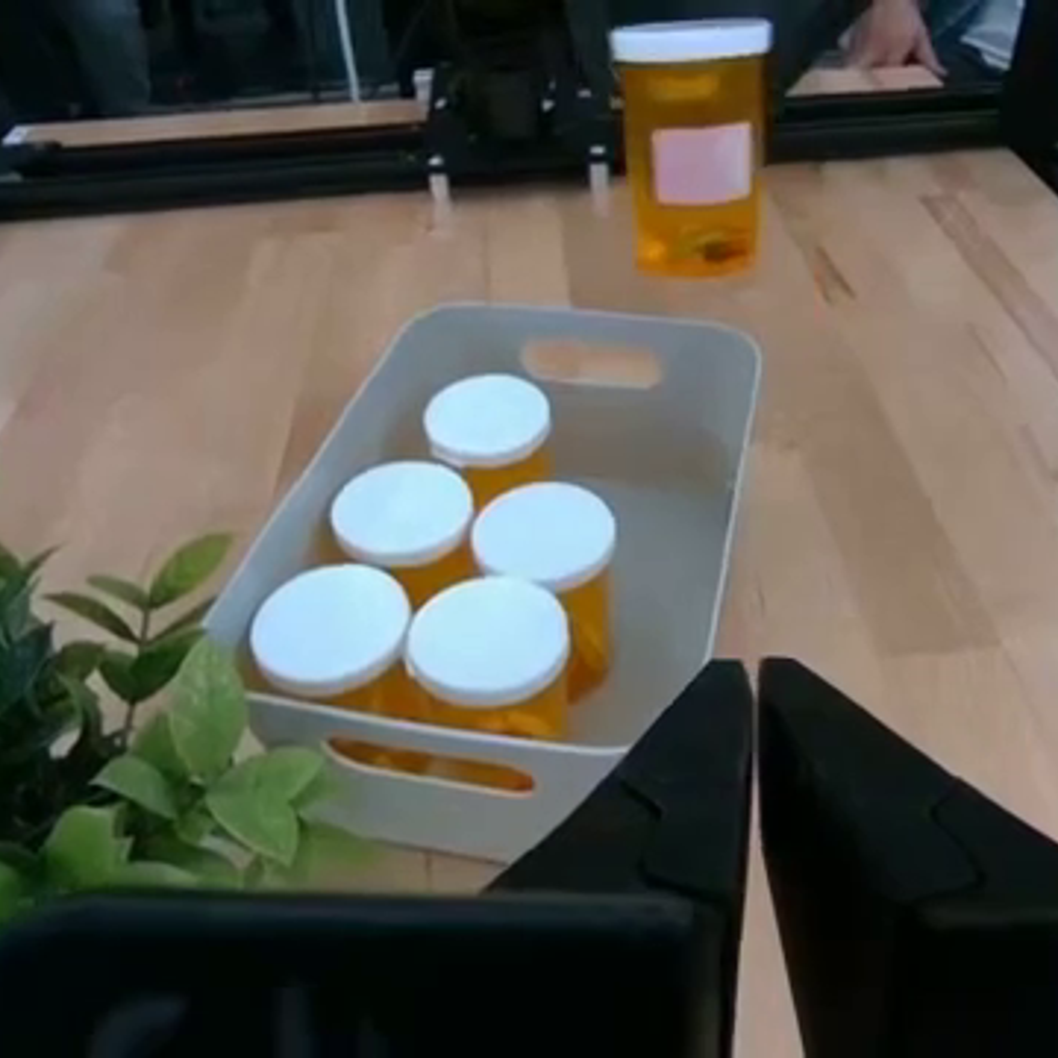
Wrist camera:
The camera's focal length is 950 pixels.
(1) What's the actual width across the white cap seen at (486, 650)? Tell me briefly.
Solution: To fit around the white cap seen at (486, 650), the fingers should spread 4.1 centimeters.
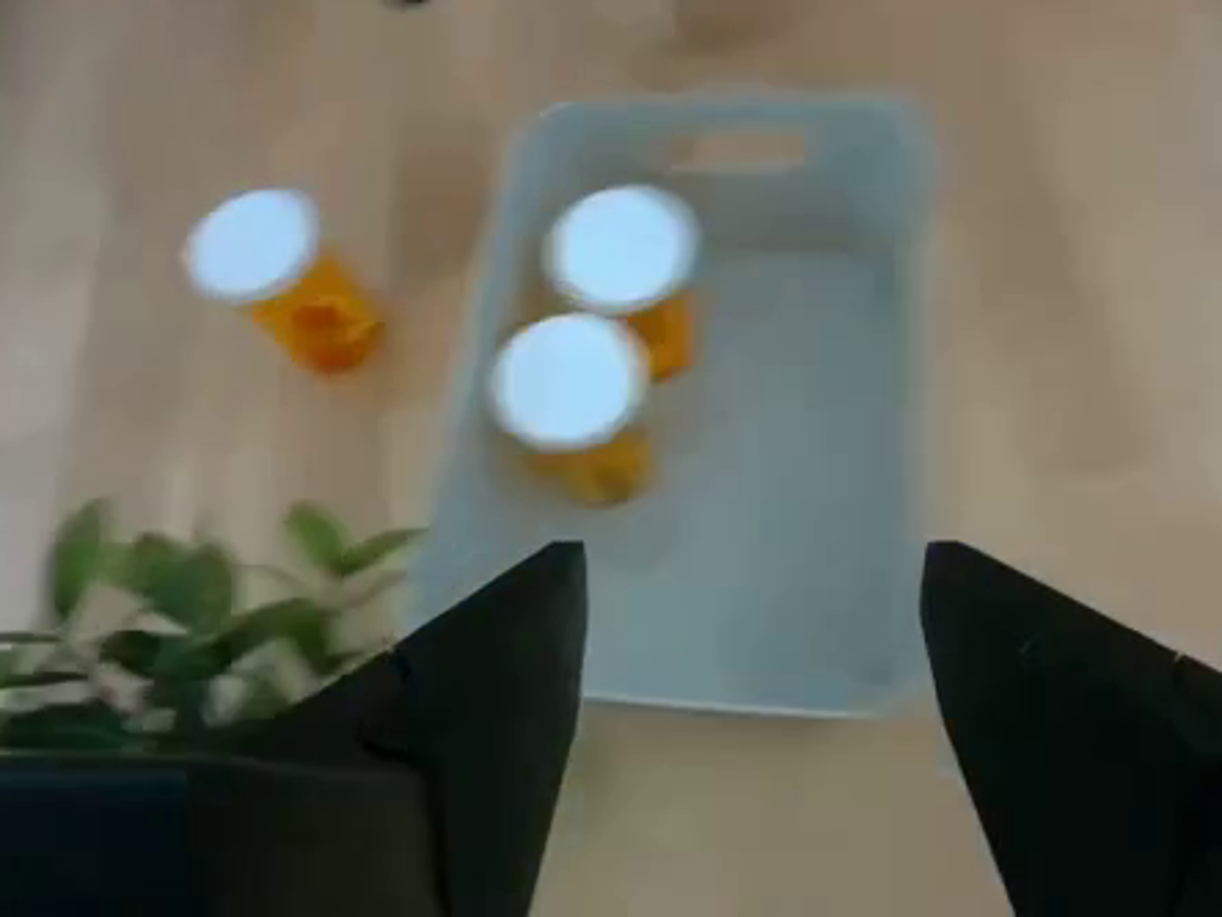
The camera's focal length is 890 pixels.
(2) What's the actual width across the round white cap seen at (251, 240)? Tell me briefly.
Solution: To fit around the round white cap seen at (251, 240), the fingers should spread 4.5 centimeters.
